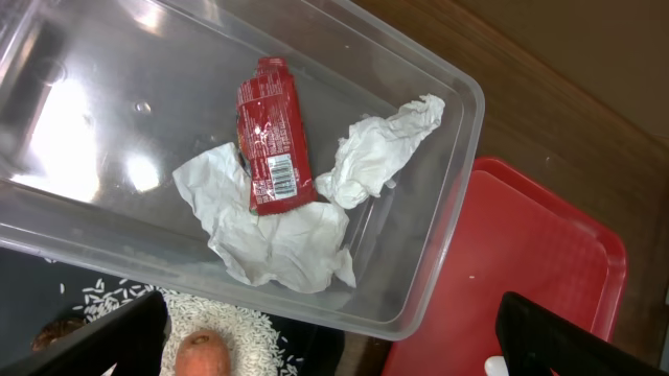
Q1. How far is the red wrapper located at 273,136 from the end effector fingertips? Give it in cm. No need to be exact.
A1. About 18 cm from the red wrapper located at 273,136.

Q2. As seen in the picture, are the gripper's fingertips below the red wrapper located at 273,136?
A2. Yes.

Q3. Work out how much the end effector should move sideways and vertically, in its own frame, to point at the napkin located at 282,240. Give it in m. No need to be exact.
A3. Aligning the claw with the napkin located at 282,240 in the end effector's frame takes 0.04 m to the left and 0.08 m down.

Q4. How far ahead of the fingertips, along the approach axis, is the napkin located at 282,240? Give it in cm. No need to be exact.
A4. It's 15 cm.

